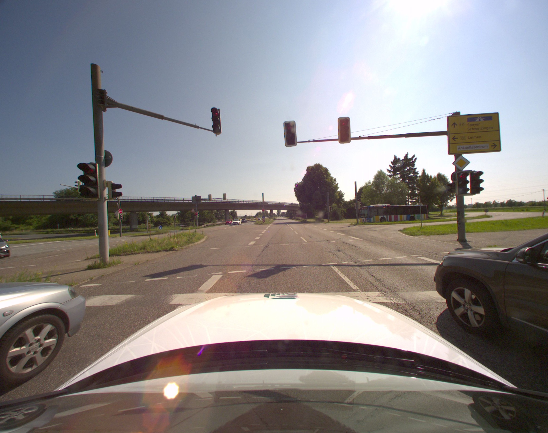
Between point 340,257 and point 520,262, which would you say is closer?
point 520,262

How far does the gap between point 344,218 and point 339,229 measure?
44.1 m

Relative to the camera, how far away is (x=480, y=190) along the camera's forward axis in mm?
10200

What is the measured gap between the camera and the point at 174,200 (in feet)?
177

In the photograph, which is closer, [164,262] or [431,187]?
[164,262]

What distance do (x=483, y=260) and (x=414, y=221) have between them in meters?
35.1

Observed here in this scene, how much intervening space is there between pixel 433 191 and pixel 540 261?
5971 centimetres

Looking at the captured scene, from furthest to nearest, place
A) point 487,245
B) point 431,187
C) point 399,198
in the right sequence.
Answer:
1. point 431,187
2. point 399,198
3. point 487,245

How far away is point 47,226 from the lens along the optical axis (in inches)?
2590

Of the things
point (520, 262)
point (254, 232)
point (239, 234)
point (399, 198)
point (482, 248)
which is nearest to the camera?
point (520, 262)

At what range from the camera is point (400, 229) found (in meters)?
19.7

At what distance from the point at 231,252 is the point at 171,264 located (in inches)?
108

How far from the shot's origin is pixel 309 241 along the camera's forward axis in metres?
12.4

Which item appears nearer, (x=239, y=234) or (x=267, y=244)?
(x=267, y=244)

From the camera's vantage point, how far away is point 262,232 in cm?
2088

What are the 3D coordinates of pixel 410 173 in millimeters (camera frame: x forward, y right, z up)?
(56645, 36565, 11381)

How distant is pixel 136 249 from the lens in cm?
953

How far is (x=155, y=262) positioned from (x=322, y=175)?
4777cm

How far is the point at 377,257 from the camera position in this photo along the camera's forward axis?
286 inches

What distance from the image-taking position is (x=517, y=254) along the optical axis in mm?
2008

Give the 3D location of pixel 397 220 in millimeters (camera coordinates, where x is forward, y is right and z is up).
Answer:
(33580, 19660, -800)

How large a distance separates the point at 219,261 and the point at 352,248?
19.0ft

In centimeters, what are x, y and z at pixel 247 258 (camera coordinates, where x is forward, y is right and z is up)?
(757, -111, -156)
